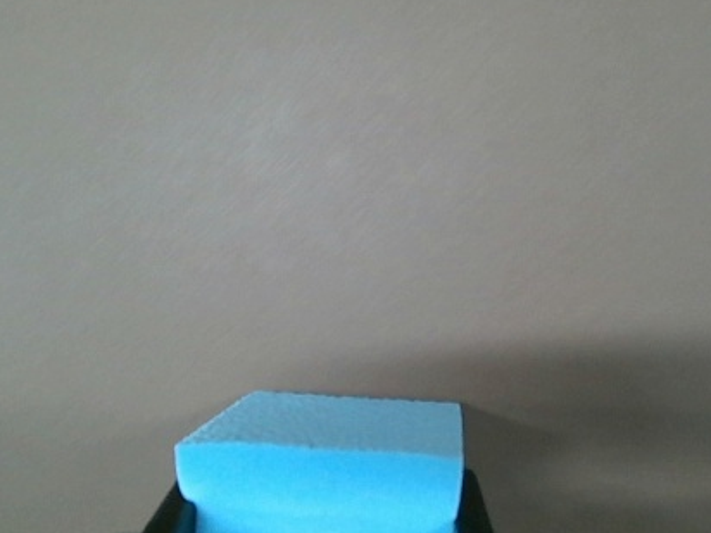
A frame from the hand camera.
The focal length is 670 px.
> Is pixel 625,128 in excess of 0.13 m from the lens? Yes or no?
Yes
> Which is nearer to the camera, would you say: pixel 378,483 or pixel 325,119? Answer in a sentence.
It's pixel 378,483.
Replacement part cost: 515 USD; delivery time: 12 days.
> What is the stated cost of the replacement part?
515 USD.
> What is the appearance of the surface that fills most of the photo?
It is a plain, smooth, greyish-beige surface with a soft shadow across its lower right part.
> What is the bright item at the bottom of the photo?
A light blue, foam-like block.
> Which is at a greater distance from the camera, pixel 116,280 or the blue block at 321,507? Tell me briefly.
Farther: pixel 116,280
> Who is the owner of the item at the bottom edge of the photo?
The photo does not show who owns it, so this cannot be determined.
